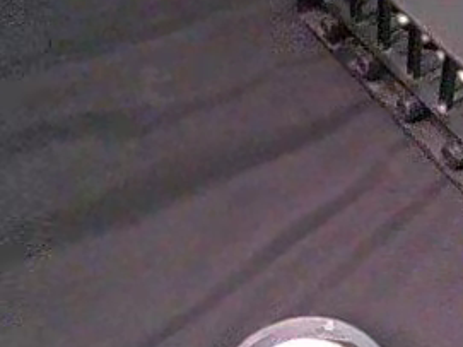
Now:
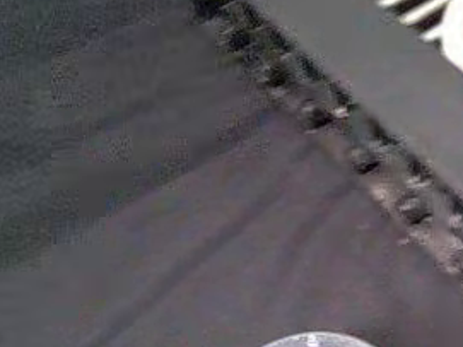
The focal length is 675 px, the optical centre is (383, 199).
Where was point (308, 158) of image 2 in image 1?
[403, 150]
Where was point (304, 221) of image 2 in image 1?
[400, 210]
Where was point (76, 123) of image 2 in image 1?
[179, 100]
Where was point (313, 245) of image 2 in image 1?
[408, 233]
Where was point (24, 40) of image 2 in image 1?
[130, 17]
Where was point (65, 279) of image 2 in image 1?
[169, 246]
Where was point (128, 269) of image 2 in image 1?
[230, 242]
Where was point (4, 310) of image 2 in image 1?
[111, 270]
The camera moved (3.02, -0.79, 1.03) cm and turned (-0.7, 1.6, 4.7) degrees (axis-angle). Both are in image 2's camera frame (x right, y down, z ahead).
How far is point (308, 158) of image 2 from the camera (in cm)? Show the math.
Match in image 1: (403, 150)
Lens distortion: small
Without the rotation = (403, 150) rotated by (0.7, -1.6, -4.7) degrees = (380, 141)
Shift in x = 380 − 308 = 72 px
Pixels from centre = 380 − 383 = -3 px
Depth = (focal length × move right − pixels from centre × move ahead) / shift = (675 × 3.02 − (-3) × 1.03) / 72 = (2038.5 − (-3.09)) / 72 = 2041.59 / 72 = 28.4 cm
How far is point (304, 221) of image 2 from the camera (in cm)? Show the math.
Match in image 1: (400, 210)
Lens distortion: small
Without the rotation = (400, 210) rotated by (0.7, -1.6, -4.7) degrees = (382, 201)
Shift in x = 382 − 304 = 78 px
Pixels from centre = 382 − 383 = -1 px
Depth = (focal length × move right − pixels from centre × move ahead) / shift = (675 × 3.02 − (-1) × 1.03) / 78 = (2038.5 − (-1.03)) / 78 = 2039.53 / 78 = 26.1 cm
